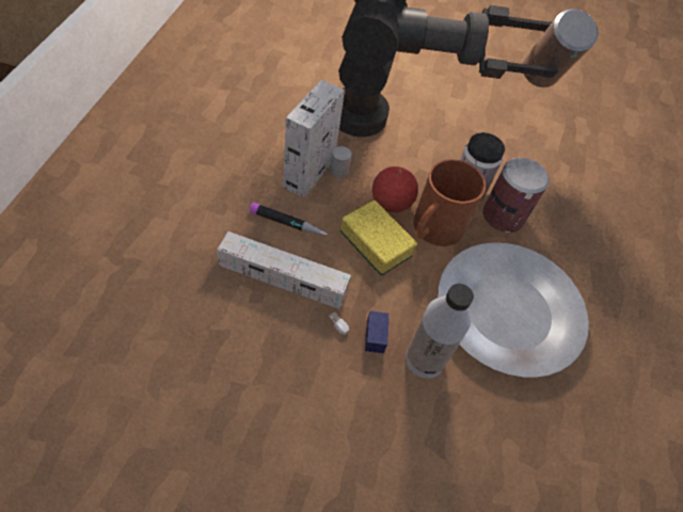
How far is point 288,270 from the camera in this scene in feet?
2.72

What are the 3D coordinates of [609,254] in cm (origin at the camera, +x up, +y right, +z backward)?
(0.3, 44.9, -96.6)

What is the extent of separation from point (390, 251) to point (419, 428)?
0.26 metres

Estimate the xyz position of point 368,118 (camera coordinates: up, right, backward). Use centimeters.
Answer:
(24.6, 4.9, -103.6)

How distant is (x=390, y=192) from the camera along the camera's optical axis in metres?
0.91

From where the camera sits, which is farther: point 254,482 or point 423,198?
point 423,198

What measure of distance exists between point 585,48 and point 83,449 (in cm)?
85.7

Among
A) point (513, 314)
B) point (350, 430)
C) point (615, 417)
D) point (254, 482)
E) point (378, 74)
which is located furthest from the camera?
point (378, 74)

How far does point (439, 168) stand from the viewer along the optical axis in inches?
35.33

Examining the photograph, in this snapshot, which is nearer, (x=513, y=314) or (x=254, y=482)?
(x=254, y=482)

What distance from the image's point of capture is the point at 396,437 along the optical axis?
0.75 metres

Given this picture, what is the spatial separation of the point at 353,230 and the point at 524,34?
728 millimetres

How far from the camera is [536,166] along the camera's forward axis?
907 mm

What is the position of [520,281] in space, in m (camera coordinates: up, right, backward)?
(-0.040, 0.282, -0.910)

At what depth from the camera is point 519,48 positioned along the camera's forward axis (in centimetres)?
126.6

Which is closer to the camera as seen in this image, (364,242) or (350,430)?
(350,430)

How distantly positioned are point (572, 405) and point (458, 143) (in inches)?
20.07

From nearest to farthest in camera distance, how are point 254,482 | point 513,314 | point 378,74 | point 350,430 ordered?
1. point 254,482
2. point 350,430
3. point 513,314
4. point 378,74

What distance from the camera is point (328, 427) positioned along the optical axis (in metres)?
0.75

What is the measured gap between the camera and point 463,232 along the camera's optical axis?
36.47 inches

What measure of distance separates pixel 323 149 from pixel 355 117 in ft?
0.44

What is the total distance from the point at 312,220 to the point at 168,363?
31.8 centimetres

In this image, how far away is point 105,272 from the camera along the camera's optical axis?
33.17 inches
